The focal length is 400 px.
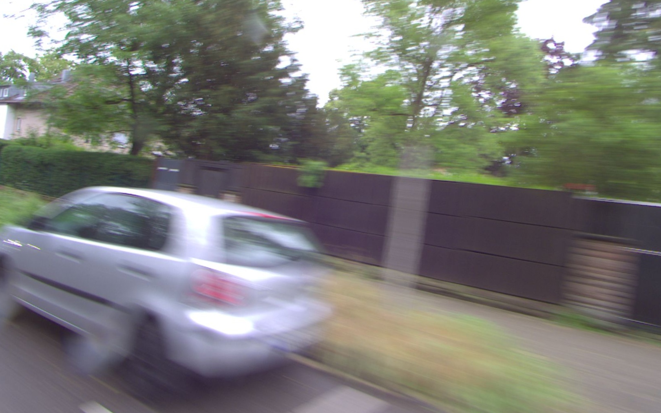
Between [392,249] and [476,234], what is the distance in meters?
1.70

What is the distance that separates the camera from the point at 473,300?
7.33 meters

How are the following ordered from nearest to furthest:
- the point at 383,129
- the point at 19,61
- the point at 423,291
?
the point at 423,291 < the point at 383,129 < the point at 19,61

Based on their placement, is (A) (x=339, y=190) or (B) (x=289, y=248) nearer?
(B) (x=289, y=248)

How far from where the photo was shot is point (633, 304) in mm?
6480

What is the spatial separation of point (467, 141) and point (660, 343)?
16.2 metres

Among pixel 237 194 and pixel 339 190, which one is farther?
pixel 237 194

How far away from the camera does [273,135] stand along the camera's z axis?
12291 mm

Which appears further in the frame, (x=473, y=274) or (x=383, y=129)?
(x=383, y=129)

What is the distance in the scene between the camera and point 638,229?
6496 millimetres

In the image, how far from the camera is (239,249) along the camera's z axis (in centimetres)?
354

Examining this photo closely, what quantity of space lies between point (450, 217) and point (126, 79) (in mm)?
16898

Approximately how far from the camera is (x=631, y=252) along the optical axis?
6550mm

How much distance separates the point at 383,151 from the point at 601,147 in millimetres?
13705

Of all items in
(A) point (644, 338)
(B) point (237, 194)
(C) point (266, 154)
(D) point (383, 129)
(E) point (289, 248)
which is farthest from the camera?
(D) point (383, 129)

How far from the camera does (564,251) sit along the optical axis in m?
6.62

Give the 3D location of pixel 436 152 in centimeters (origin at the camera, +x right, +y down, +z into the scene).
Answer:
(523, -256, 1983)

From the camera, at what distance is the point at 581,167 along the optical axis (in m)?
7.71

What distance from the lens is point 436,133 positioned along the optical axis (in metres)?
23.4

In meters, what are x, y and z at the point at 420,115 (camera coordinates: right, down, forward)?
(1.08, -1.04, 4.80)

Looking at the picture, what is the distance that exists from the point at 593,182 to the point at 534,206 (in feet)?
9.34

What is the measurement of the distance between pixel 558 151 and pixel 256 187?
7022 millimetres

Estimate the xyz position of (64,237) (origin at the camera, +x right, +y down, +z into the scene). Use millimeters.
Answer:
(-2374, 268, 3636)
